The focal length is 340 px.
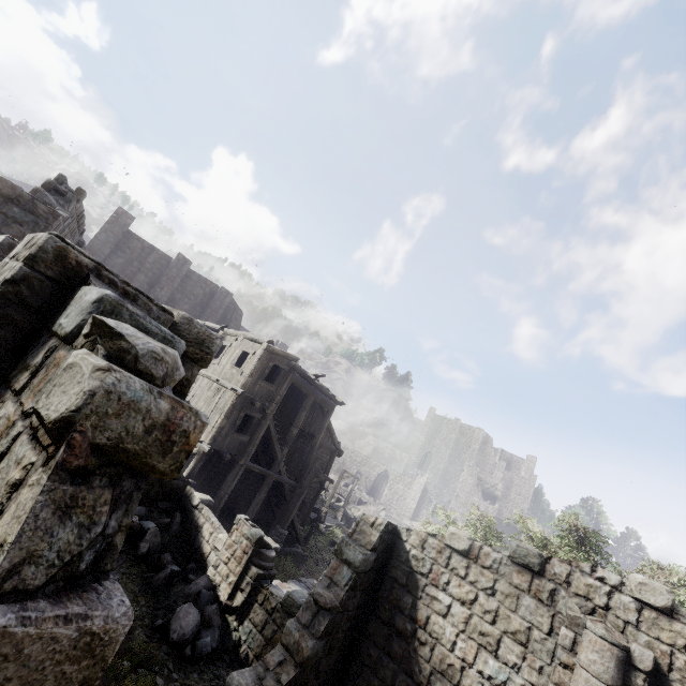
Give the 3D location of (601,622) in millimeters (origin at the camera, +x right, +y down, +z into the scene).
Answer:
(4997, 5390, 6621)

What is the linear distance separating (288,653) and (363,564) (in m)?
2.34

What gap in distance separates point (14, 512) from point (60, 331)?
1.43 meters

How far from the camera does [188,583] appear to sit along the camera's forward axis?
1064cm

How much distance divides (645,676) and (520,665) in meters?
2.11

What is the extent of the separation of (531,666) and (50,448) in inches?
378

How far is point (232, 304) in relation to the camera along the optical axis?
104 feet

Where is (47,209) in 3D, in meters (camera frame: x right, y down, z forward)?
(-7.15, -3.23, 8.30)

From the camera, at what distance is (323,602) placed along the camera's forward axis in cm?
782

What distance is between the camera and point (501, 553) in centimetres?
816

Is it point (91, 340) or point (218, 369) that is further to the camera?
point (218, 369)

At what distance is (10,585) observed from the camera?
57.4 inches

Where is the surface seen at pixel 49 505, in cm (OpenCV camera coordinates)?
(-137, 76, 161)

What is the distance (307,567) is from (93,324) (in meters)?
20.6

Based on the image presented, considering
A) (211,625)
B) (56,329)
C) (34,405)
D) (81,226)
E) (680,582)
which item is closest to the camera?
(34,405)

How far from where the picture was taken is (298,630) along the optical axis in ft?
24.9

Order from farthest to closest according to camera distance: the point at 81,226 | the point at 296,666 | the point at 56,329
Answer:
1. the point at 81,226
2. the point at 296,666
3. the point at 56,329

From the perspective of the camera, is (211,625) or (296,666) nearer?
(296,666)

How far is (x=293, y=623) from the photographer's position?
7.75 m

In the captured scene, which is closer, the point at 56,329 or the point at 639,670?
the point at 56,329

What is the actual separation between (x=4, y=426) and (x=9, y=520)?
965 mm

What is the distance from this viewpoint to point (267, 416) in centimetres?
1780

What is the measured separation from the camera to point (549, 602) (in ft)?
24.0
